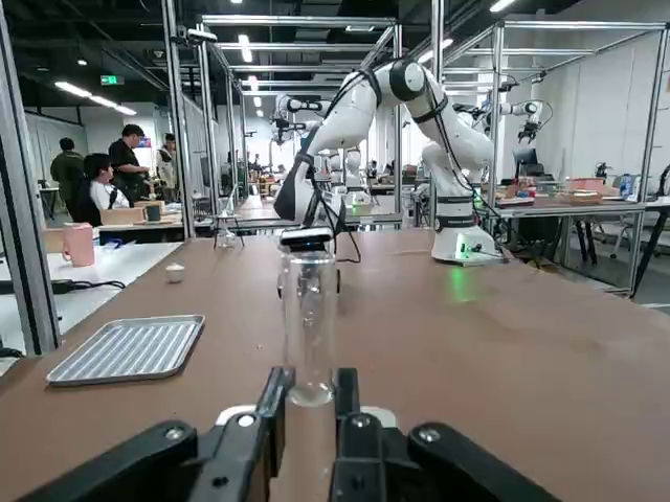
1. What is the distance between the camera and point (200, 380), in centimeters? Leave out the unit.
60.8
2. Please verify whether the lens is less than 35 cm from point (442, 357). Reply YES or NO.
NO
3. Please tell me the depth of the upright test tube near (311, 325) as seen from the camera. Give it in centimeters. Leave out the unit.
14.2
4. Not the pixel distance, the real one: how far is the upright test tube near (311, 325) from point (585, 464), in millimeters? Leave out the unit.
426
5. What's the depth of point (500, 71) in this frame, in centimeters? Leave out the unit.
280.4
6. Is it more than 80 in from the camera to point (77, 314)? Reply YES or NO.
NO
